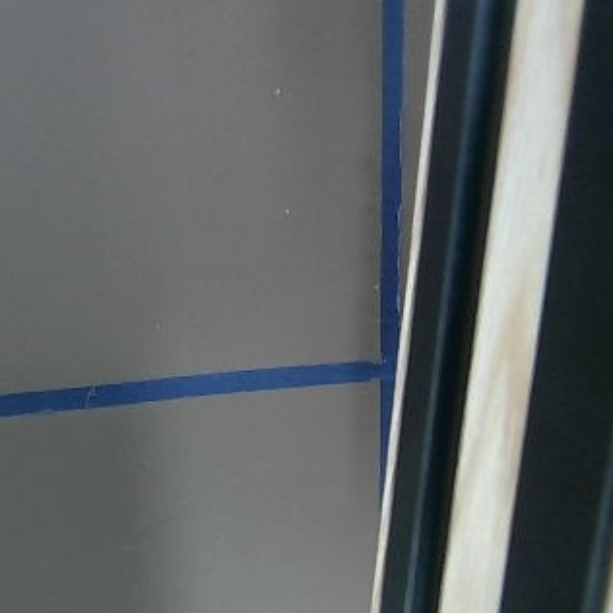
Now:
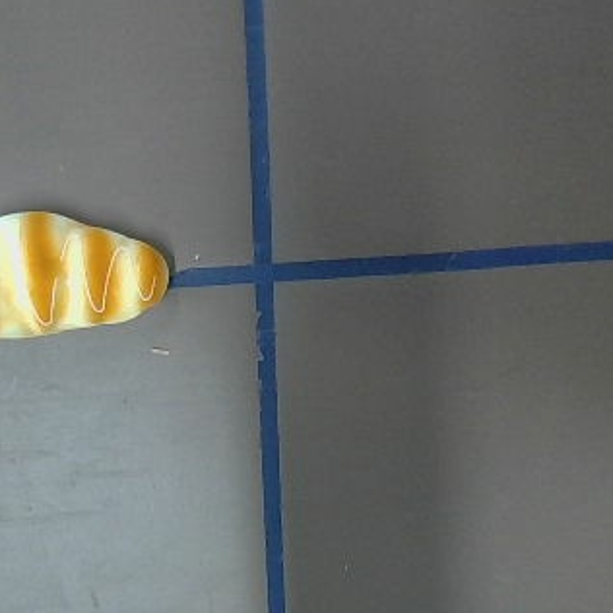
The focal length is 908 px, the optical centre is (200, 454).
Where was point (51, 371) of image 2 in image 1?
out of view
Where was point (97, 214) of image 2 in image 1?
out of view
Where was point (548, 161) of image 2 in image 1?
[194, 279]
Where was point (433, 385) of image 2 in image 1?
[81, 539]
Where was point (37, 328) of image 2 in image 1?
out of view
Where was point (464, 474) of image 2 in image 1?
out of view
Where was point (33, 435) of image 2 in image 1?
out of view
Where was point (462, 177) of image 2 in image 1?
[94, 298]
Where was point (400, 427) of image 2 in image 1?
[45, 590]
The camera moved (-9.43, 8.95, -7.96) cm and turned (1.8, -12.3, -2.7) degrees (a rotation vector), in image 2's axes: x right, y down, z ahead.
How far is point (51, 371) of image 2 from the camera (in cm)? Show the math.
Same point in image 1: out of view, so can't triangulate
Depth ≈ 49.7 cm
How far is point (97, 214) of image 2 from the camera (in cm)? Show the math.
Same point in image 1: out of view, so can't triangulate
Depth ≈ 47.7 cm
